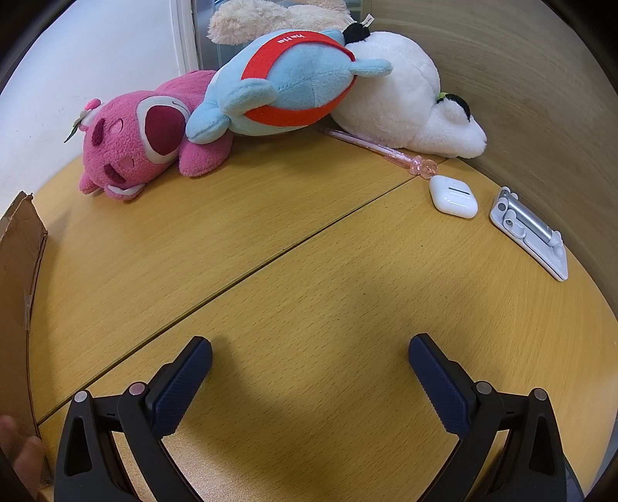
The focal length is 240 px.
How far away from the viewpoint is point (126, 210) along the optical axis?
19.9 centimetres

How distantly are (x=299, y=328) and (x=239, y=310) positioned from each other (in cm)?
3.6

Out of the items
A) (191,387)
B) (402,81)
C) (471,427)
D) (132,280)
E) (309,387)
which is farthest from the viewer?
(402,81)

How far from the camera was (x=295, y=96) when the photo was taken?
0.148m

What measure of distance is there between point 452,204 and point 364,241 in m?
0.087

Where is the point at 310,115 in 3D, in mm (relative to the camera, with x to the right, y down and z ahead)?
(1, -126, 168)

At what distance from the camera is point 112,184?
0.174 metres

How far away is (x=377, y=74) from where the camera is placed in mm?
150

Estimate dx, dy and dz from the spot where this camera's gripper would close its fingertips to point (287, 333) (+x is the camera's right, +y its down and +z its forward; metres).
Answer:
(-0.013, -0.002, -0.007)

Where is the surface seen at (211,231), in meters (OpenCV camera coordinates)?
(-0.075, -0.028, 0.170)

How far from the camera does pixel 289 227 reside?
0.169m

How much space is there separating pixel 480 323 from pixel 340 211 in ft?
0.424

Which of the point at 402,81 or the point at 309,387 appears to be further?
the point at 402,81

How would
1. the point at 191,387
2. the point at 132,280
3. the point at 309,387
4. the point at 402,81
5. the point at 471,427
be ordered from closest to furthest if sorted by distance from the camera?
the point at 471,427
the point at 191,387
the point at 309,387
the point at 132,280
the point at 402,81

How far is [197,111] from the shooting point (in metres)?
0.183

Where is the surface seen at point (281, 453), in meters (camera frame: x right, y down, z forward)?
(-0.013, 0.087, 0.086)

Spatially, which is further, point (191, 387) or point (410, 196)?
point (410, 196)

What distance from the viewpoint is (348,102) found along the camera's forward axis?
0.199 m

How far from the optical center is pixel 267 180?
207mm

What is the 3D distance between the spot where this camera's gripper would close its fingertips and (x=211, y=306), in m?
0.062

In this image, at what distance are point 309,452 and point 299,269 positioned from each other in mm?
104

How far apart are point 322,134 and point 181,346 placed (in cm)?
27.3

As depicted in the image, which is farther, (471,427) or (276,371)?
(276,371)

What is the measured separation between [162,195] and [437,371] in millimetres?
269

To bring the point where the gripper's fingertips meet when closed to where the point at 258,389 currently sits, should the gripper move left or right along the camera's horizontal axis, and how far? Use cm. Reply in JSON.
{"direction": "left", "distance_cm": 2.6}

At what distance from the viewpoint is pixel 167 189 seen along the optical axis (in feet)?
0.698

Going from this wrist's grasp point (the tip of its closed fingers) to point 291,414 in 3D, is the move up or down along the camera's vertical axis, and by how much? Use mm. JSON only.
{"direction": "down", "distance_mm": 33}
